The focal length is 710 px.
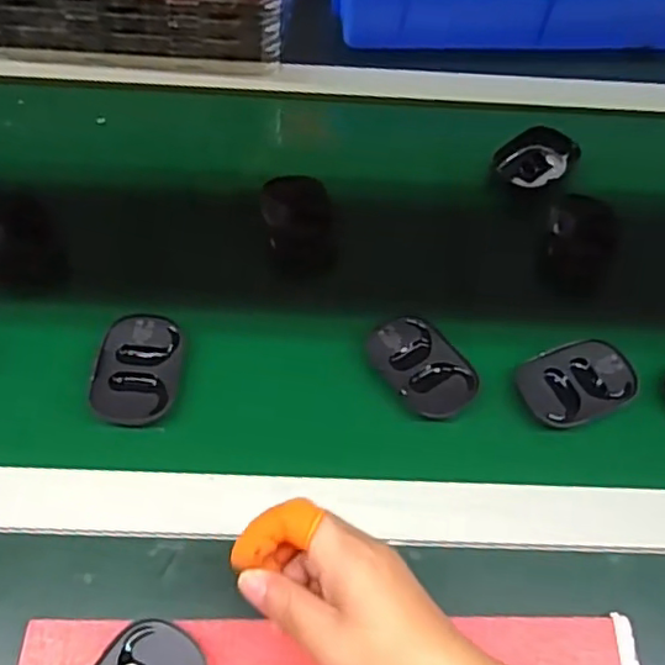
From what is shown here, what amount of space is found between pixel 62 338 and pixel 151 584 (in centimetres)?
20.0

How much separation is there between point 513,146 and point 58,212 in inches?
15.88

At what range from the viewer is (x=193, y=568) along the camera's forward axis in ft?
1.413

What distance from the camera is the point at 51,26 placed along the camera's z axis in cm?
67.7

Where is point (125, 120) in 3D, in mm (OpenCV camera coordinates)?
(-200, -205, 689)

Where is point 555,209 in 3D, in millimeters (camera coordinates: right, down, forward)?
(188, -103, 598)

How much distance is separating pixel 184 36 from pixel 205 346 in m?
0.337

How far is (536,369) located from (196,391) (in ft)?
0.816

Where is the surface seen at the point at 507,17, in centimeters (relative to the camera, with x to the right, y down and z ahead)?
(17.8, -31.9, 72.4)

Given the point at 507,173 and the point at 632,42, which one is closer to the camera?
the point at 507,173

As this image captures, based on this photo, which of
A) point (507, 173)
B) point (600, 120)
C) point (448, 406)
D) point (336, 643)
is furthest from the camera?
point (600, 120)

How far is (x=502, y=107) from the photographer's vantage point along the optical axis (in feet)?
2.623

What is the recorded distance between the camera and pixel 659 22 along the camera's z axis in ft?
2.433

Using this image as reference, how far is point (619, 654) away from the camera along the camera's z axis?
40.3cm

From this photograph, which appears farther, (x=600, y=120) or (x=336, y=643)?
(x=600, y=120)

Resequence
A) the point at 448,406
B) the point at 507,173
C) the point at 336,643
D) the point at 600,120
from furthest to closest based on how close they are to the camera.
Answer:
the point at 600,120
the point at 507,173
the point at 448,406
the point at 336,643

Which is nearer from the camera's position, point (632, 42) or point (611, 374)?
point (611, 374)

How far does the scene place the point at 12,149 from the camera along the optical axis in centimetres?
66.7

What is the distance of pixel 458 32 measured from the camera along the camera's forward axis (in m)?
0.735

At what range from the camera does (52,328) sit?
20.73 inches

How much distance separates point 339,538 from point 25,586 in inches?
8.06

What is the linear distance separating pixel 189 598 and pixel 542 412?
0.266 meters

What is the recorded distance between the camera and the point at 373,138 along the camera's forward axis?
0.820 meters
